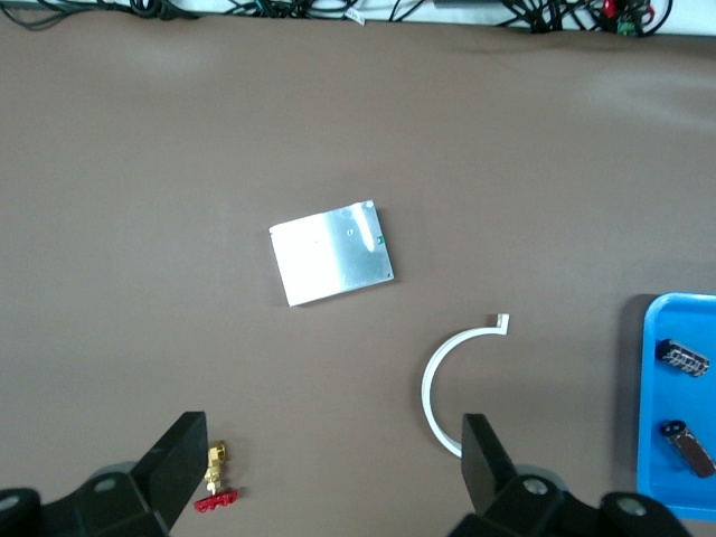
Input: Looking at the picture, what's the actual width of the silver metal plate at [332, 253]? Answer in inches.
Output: 5.2 in
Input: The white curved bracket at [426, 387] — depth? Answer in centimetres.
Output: 52.5 cm
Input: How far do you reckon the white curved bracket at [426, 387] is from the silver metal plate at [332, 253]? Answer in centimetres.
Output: 19.8 cm
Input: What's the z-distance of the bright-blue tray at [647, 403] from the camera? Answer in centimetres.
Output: 50.8 cm
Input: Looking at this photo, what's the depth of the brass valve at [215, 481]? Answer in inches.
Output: 20.9 in
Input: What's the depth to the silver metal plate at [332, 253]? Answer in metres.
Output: 0.522 m
